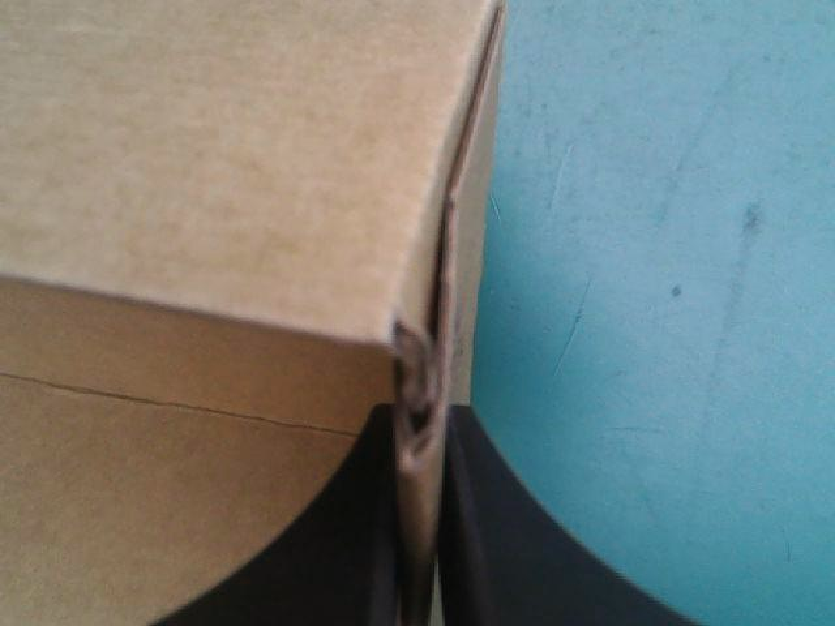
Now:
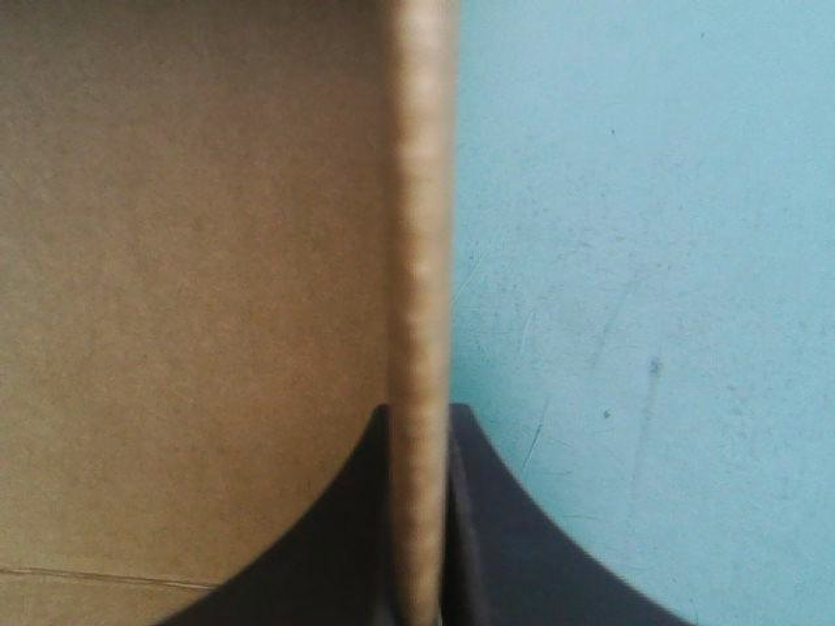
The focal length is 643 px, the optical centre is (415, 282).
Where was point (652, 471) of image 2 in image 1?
[740, 366]
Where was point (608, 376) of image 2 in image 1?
[682, 235]
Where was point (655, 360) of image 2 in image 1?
[752, 209]
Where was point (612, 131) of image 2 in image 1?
out of view
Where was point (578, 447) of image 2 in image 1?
[635, 338]
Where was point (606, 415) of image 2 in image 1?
[675, 292]
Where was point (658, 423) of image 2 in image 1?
[751, 299]
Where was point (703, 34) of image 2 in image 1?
out of view
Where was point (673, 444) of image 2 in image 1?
[772, 327]
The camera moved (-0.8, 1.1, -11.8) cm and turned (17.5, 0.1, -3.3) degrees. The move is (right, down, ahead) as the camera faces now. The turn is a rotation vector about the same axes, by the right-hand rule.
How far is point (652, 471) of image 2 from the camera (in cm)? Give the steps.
Same point in image 1: (740, 366)
Lens distortion: small
Corrected for the turn = (740, 366) rotated by (-17.5, -0.1, 3.3) degrees = (759, 602)
Shift in y = 602 - 471 = 131 px
Pixels from centre = 602 - 282 = 320 px
Depth = (focal length * move down - pixels from centre * move ahead) / shift = (643 * 1.1 - 320 * (-11.8)) / 131 = (707.3 - (-3776)) / 131 = 4483.3 / 131 = 34.2 cm
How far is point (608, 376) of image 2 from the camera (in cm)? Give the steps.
Same point in image 1: (682, 235)
Lens distortion: small
Corrected for the turn = (682, 235) rotated by (-17.5, -0.1, 3.3) degrees = (685, 450)
Shift in x = 685 - 608 = 77 px
Pixels from centre = 685 - 415 = 270 px
Depth = (focal length * move right - pixels from centre * move ahead) / shift = (643 * (-0.8) - 270 * (-11.8)) / 77 = (-514.4 - (-3186)) / 77 = 2671.6 / 77 = 34.7 cm
